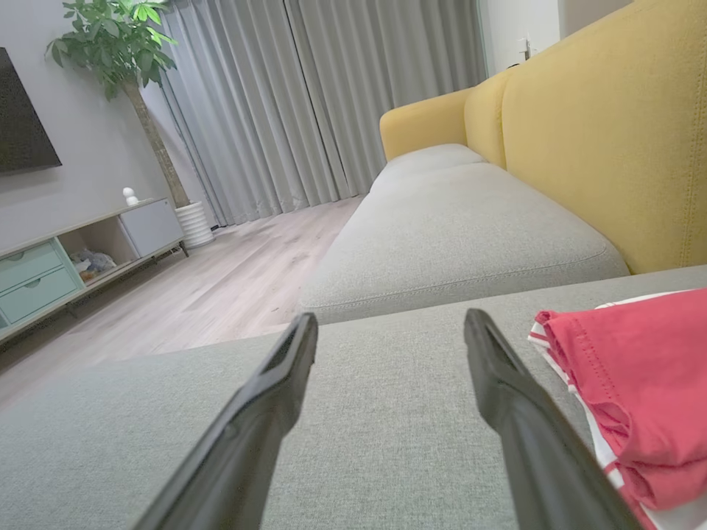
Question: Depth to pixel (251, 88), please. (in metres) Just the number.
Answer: 3.55

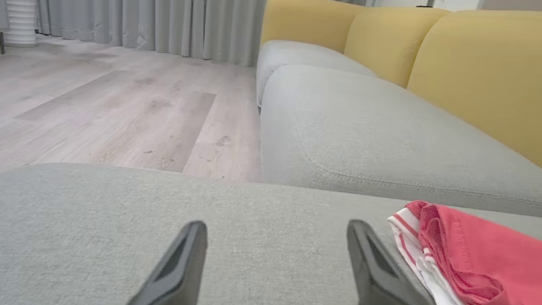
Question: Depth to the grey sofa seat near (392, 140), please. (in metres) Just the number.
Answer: 0.66

